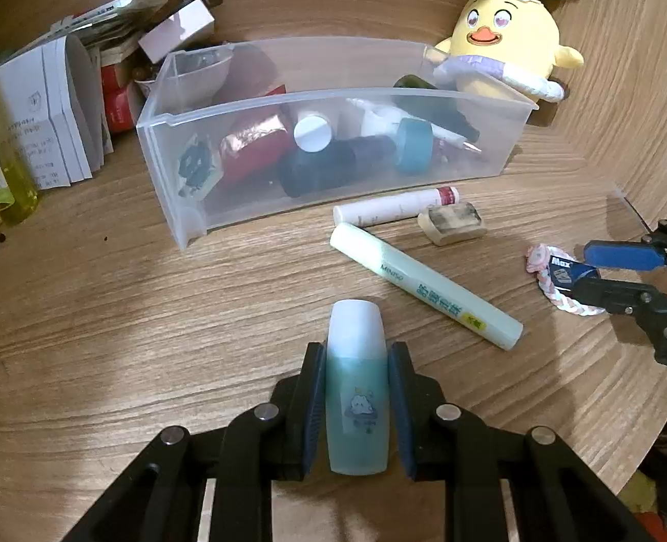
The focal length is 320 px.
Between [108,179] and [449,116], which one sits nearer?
[449,116]

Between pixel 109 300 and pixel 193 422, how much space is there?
0.282 feet

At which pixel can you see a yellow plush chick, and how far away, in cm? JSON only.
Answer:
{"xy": [507, 45], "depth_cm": 25.0}

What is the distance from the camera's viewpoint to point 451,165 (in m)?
0.205

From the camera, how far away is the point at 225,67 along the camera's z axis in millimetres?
225

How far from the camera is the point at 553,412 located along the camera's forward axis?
0.379ft

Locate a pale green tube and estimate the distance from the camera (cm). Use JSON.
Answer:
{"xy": [425, 291], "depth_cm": 14.5}

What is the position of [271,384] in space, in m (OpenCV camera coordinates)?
(-0.027, 0.047, 0.124)

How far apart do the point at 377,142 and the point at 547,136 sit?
1.062 feet

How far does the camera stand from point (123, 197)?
0.195 metres

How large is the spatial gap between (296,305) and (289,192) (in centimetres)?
6.7

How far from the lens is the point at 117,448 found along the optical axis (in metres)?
0.097

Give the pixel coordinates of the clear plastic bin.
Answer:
[236,111]

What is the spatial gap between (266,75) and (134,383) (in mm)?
264

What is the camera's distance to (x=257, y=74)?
0.791 ft

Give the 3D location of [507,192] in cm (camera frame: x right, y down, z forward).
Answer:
(14.1, -6.5, 22.4)

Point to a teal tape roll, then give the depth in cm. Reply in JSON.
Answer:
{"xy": [414, 146], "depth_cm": 18.0}

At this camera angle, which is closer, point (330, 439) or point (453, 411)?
point (453, 411)

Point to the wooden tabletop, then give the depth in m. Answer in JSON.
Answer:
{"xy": [103, 311], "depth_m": 0.138}

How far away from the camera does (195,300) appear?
14.7 centimetres

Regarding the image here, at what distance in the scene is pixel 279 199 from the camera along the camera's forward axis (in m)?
0.177

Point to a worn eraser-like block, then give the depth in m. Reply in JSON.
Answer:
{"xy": [452, 223], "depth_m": 0.179}

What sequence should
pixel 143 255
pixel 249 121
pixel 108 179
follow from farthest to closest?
pixel 108 179 > pixel 143 255 > pixel 249 121
